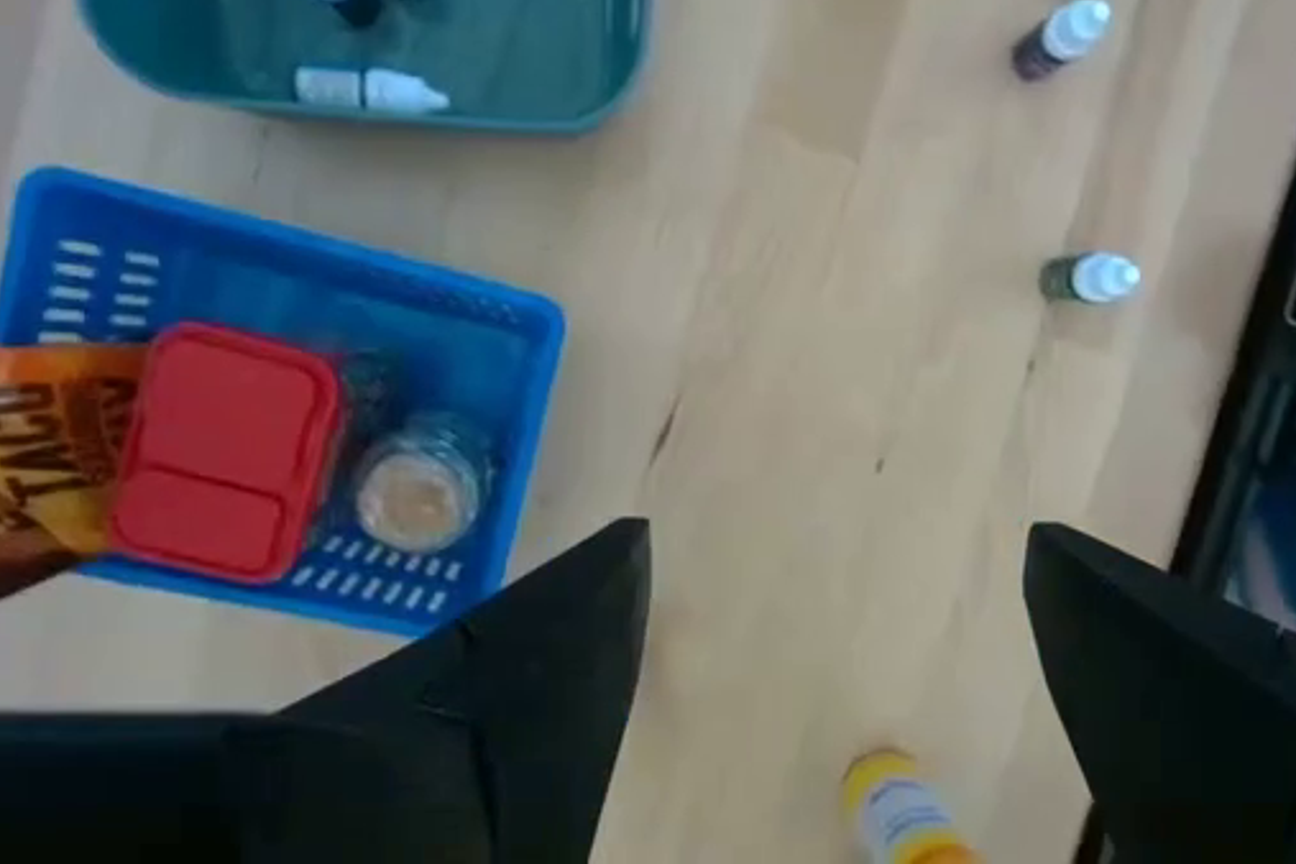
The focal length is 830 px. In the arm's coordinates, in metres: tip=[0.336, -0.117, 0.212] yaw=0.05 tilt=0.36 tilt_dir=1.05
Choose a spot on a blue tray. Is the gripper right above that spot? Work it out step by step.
Blue tray: at (134, 262)
Going straight down, the gripper lands at: (678, 434)
Error right in the image ≈ -0.178 m
Error up in the image ≈ 0.061 m
Image right, in the arm's axes = (cos(yaw), sin(yaw)) = (cos(0.05), sin(0.05)) = (0.999, 0.050)
Image up, in the arm's axes = (-sin(yaw), cos(yaw)) = (-0.050, 0.999)
Move = error right · image right + error up · image up = -0.178 · (0.999, 0.050) + 0.061 · (-0.050, 0.999) = (-0.181, 0.052) m
Goal = tip + move = (0.336, -0.117) + (-0.181, 0.052) = (0.155, -0.065) m
Length of the move = √((-0.181)² + 0.052²) = 0.188 m
Lined up (within 0.02 m)? 0.188 ≥ 0.02, so no
